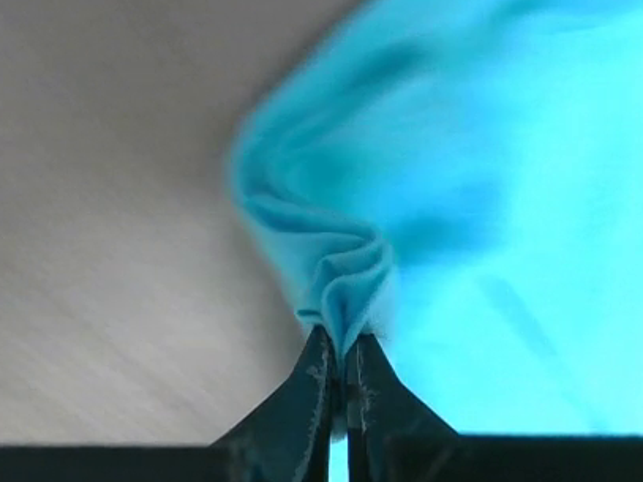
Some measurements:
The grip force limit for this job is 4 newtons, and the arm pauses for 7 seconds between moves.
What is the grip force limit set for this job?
The grip force limit is 4 newtons.
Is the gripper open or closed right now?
The gripper is closed, with its tips pinched together.
how far is the cloth seen at (610, 154) from the point at (596, 383) in real life
[cm] Answer in JSON.
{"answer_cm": 10.3}
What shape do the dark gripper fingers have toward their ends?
Tapered, narrowing toward the tips
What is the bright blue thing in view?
It looks like a piece of cloth.
Between the point at (362, 332) and the point at (29, 389), what's the distance? [cm] Answer in JSON.
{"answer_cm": 10.2}
